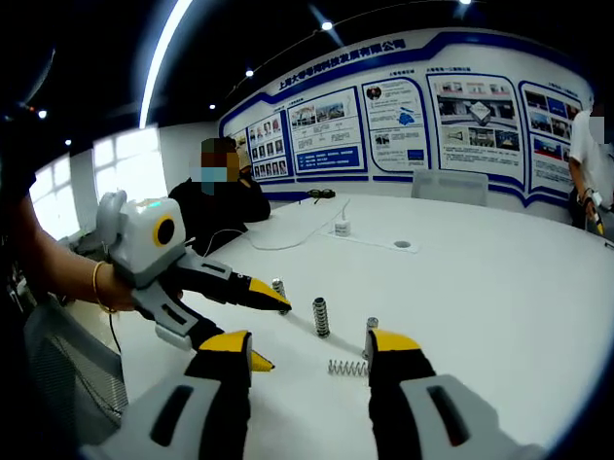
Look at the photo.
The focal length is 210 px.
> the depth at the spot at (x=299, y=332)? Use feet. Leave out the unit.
0.8
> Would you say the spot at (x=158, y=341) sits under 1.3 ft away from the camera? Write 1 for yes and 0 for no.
1
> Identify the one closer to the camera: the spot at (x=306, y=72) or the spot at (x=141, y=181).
spot at (x=306, y=72)
